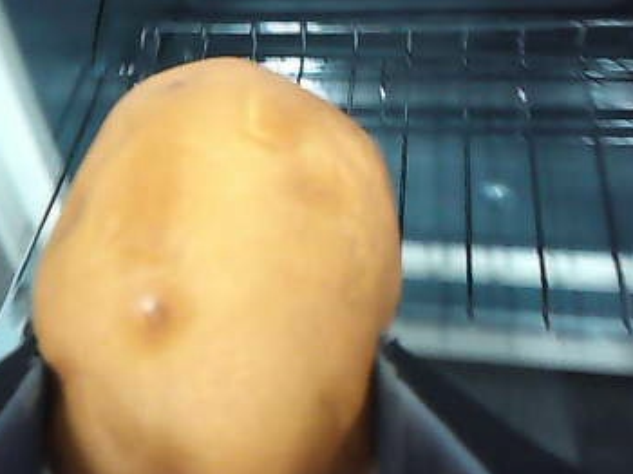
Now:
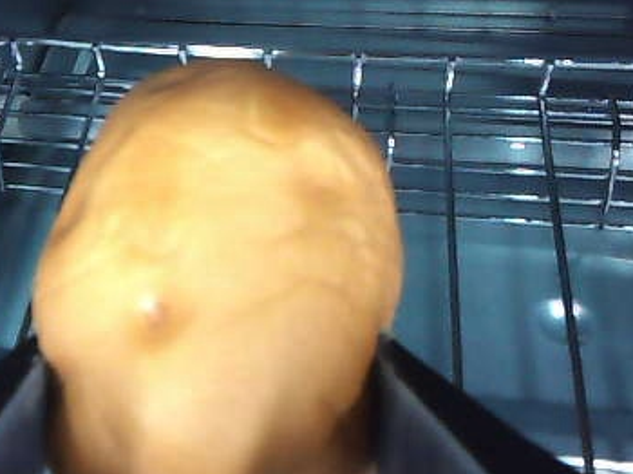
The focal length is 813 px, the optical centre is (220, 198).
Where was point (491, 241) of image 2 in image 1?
[439, 155]
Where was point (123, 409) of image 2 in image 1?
moved
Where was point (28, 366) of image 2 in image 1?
on the gripper
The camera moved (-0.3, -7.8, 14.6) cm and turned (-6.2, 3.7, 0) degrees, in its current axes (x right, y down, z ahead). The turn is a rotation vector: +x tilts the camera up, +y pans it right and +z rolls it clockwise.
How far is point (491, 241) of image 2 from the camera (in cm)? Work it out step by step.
In image 1: (439, 155)
Lens distortion: small
With the camera's turn undone = (439, 155) rotated by (6.2, -3.7, 0) degrees = (386, 67)
Disparity in y = 67 - 241 = -174 px
Pixels from centre = 67 - 198 = -131 px
Depth = (focal length * move down - pixels from centre * move ahead) / disparity = (813 * (-7.8) - (-131) * 14.6) / (-174) = (-6341.4 - (-1912.6)) / (-174) = -4428.8 / (-174) = 25.5 cm
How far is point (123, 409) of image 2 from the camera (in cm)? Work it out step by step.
In image 1: it moved, so can't triangulate
Depth ~ 10.6 cm
